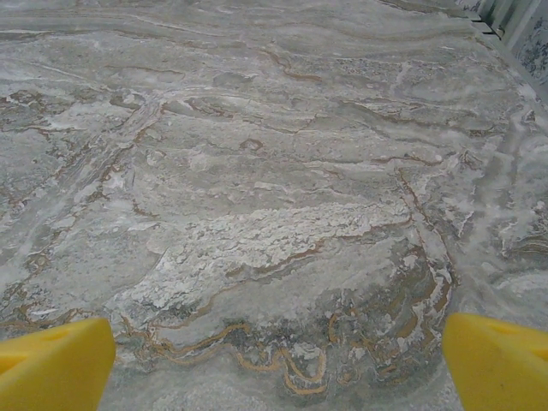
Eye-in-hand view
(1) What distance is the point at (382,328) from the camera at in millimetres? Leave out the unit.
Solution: 151
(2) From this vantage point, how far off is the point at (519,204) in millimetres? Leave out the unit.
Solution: 198
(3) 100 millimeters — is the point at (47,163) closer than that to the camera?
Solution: no
